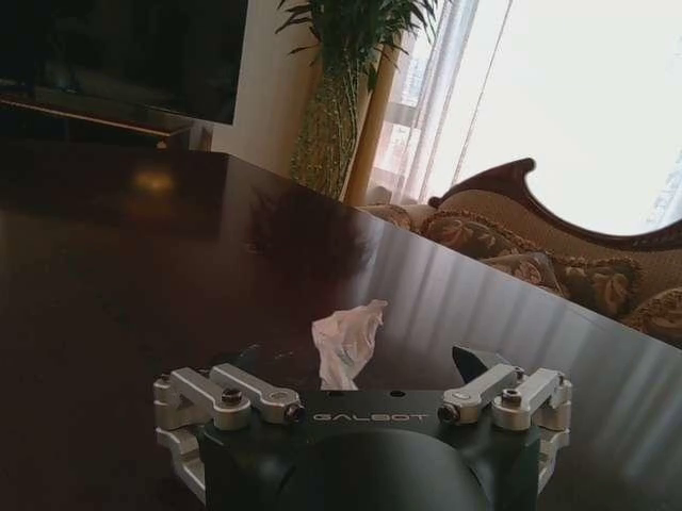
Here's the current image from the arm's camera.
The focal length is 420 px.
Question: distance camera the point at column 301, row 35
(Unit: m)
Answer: 2.671 meters

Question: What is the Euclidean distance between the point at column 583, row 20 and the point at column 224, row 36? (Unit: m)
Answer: 1.731 meters

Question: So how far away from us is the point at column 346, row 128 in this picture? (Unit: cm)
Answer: 206.9 centimeters

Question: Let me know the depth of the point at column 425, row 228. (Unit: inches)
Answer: 63.0 inches

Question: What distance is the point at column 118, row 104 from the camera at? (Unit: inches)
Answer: 85.1 inches

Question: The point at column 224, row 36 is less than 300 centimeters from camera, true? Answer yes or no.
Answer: yes

